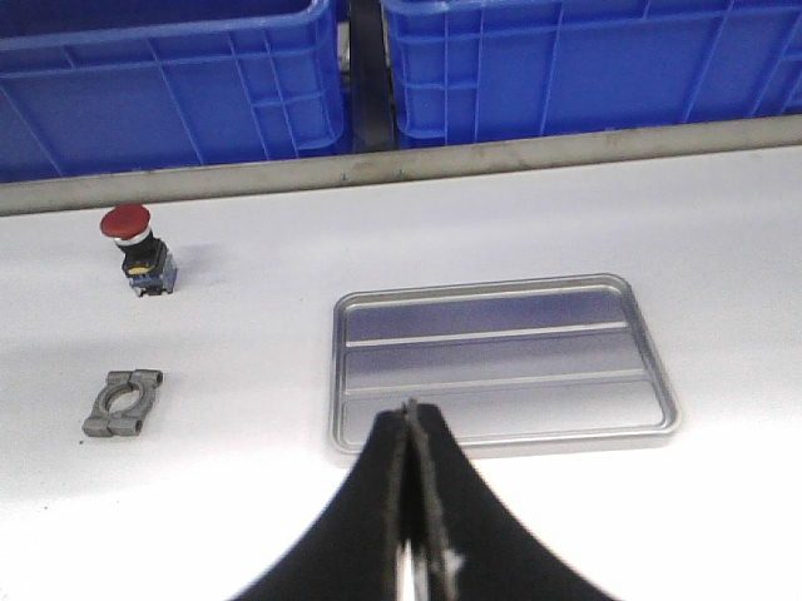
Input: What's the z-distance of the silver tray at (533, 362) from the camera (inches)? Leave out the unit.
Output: 17.8
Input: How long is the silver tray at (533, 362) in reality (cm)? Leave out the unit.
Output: 23.5
